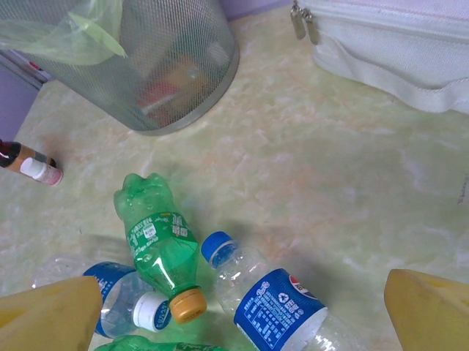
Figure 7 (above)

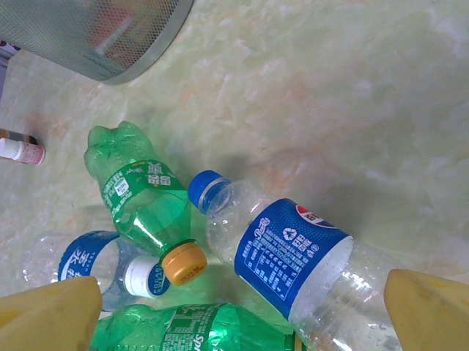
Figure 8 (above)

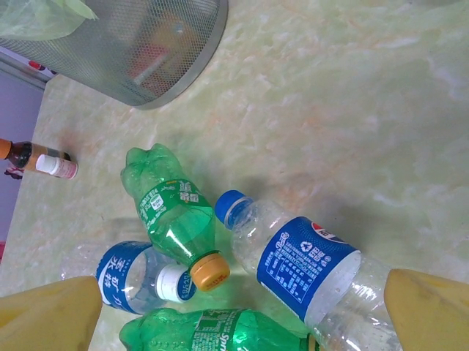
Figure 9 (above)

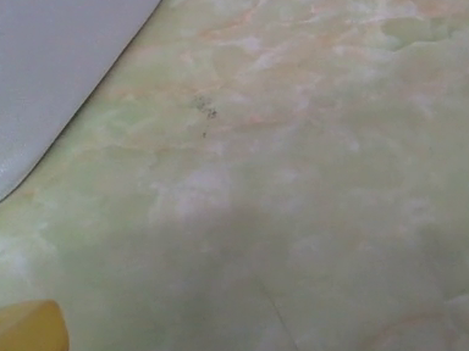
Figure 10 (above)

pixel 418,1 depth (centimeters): 27
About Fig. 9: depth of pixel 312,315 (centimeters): 16
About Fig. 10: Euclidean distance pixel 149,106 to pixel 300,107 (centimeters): 7
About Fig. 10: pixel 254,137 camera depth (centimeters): 22
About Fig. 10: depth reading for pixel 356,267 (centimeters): 17
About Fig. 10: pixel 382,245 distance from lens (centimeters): 18
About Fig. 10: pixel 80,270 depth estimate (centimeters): 19
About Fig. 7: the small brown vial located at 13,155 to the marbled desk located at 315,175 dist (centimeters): 44
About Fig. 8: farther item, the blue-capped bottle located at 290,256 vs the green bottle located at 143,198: green bottle
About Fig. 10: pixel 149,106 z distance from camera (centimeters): 24
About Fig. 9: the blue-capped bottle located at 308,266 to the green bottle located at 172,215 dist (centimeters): 12
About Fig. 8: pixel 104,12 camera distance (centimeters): 26
